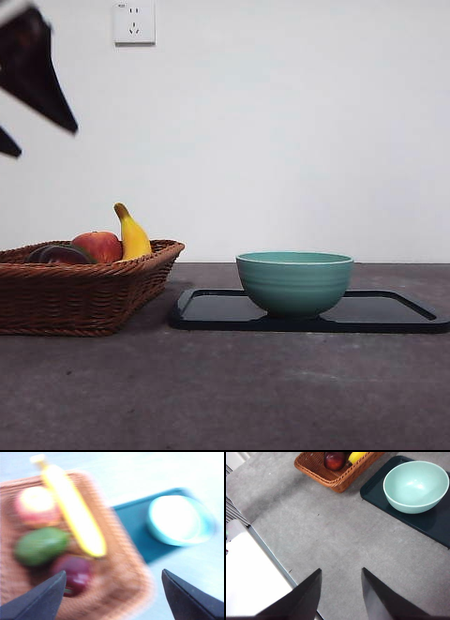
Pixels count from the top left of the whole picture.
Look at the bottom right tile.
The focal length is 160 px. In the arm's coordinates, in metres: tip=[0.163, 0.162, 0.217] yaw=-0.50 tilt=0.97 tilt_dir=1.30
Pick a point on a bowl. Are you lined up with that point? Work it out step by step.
Bowl: at (417, 485)
Going straight down, the gripper lands at: (373, 608)
Error right in the picture ≈ 0.128 m
Error up in the picture ≈ 0.257 m
Picture right, in the arm's axes = (cos(yaw), sin(yaw)) = (cos(-0.50), sin(-0.50)) = (0.878, -0.479)
Picture up, in the arm's axes = (-sin(yaw), cos(yaw)) = (0.479, 0.878)
Move = error right * picture right + error up * picture up = 0.128 * (0.878, -0.479) + 0.257 * (0.479, 0.878) = (0.235, 0.164) m
New position = tip + move = (0.163, 0.162) + (0.235, 0.164) = (0.398, 0.326) m
Length of the move = sqrt(0.235^2 + 0.164^2) = 0.287 m
Lined up (within 0.02 m)? 0.287 >= 0.02, so no
